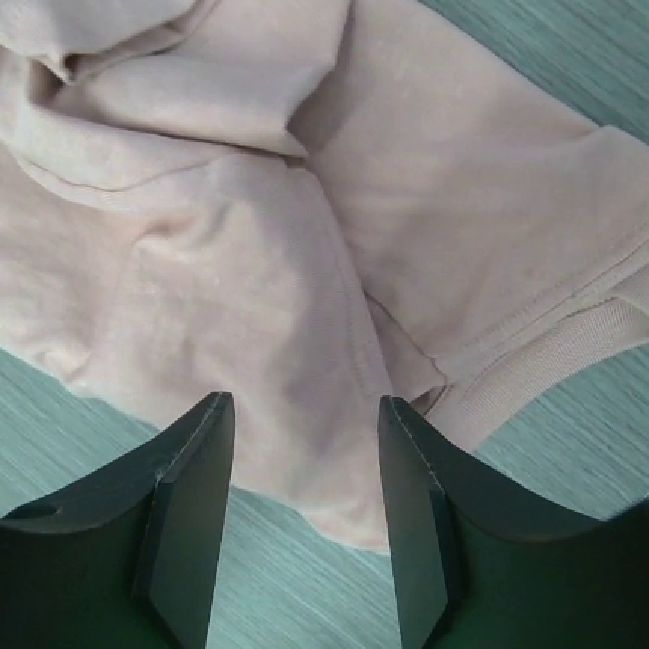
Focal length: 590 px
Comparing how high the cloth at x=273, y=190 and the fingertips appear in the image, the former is higher.
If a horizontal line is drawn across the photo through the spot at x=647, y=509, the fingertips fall above it.
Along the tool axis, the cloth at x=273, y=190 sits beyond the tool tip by 6.1 centimeters.
